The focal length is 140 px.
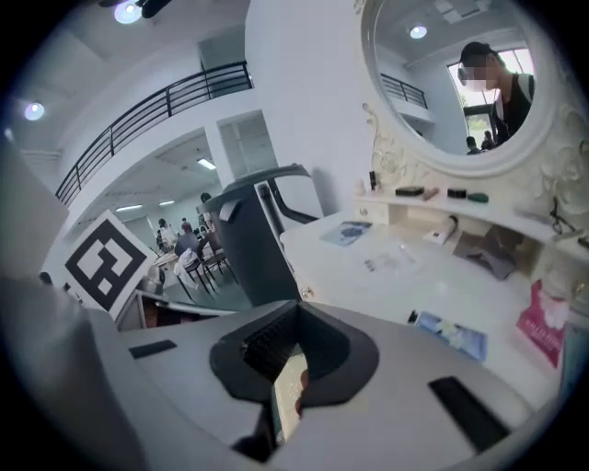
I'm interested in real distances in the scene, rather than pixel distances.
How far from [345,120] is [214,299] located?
6.887ft

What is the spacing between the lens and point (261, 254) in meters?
0.770

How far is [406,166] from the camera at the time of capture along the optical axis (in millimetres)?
344

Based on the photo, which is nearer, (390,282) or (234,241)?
(390,282)

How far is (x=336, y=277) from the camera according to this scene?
10.52 inches

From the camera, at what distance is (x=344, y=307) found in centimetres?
19.9

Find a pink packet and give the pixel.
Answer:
(543,322)

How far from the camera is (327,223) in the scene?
1.807 ft

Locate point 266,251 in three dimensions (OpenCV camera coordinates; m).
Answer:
(-0.174, 0.095, 0.772)

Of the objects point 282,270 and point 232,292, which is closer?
point 282,270

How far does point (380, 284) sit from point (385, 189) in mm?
376

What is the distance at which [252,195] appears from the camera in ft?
2.243

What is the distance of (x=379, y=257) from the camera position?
272mm

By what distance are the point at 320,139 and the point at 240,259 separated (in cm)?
86.4

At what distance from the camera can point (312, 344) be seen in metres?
0.082

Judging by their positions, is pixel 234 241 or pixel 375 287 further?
pixel 234 241

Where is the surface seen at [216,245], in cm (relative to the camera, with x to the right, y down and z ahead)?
(-119.9, 15.4, 190.5)

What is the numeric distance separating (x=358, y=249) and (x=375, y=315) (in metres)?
0.179
